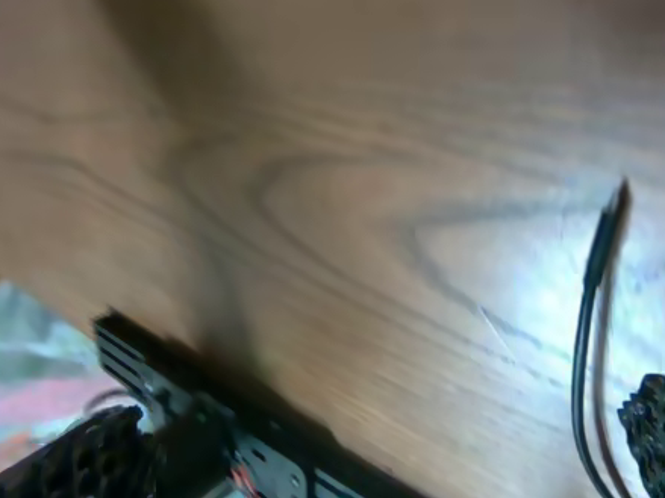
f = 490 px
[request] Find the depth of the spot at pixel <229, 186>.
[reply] approx. 32.8 centimetres
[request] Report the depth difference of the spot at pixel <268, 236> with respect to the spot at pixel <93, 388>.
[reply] approx. -63.5 centimetres
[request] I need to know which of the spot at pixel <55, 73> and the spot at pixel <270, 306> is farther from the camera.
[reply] the spot at pixel <55, 73>
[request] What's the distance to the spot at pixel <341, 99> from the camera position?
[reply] approx. 24.7 centimetres
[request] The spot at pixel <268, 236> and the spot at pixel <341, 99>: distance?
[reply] approx. 10.7 centimetres
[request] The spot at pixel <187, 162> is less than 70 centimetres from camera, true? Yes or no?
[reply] yes
